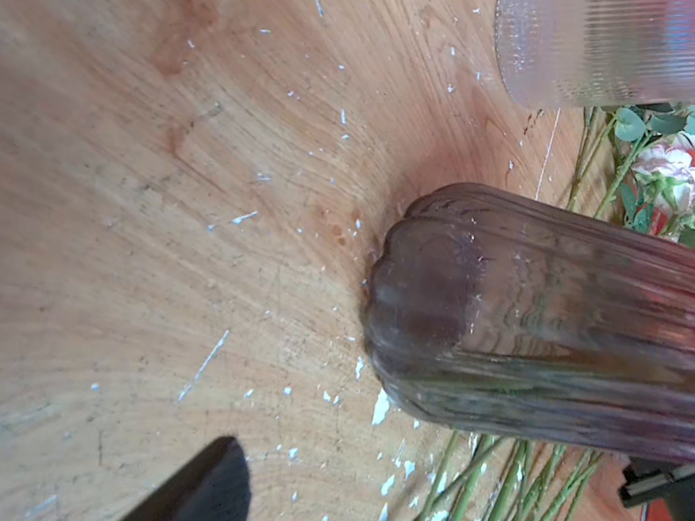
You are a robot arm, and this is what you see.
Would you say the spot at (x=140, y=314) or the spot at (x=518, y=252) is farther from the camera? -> spot at (x=518, y=252)
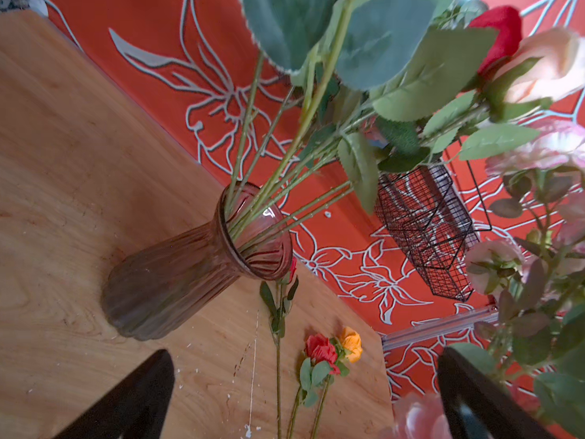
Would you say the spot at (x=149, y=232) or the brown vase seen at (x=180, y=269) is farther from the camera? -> spot at (x=149, y=232)
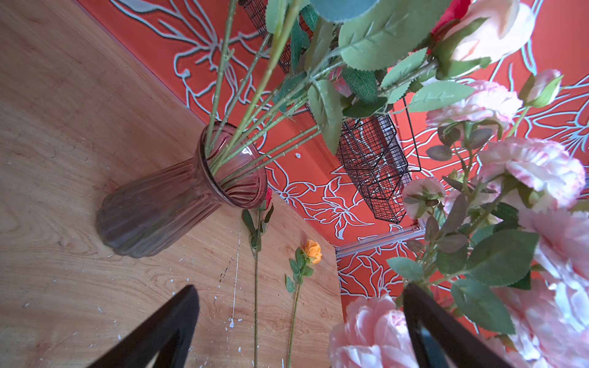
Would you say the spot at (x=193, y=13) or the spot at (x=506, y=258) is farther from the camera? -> spot at (x=193, y=13)
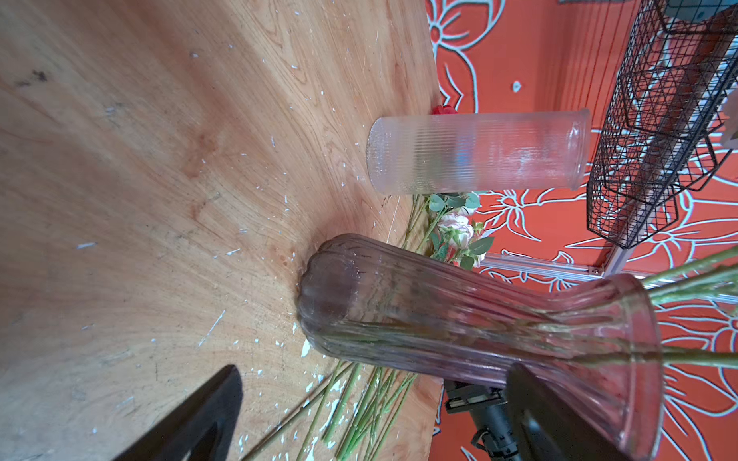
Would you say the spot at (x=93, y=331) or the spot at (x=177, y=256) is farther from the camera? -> spot at (x=177, y=256)
